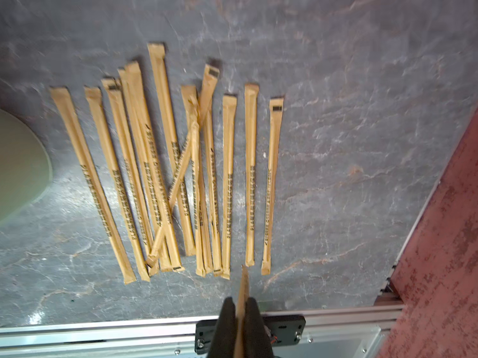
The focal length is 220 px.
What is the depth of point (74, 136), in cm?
22.5
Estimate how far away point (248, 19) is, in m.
0.209
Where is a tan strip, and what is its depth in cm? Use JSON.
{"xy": [60, 95], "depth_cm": 20.9}
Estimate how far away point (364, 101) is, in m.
0.261
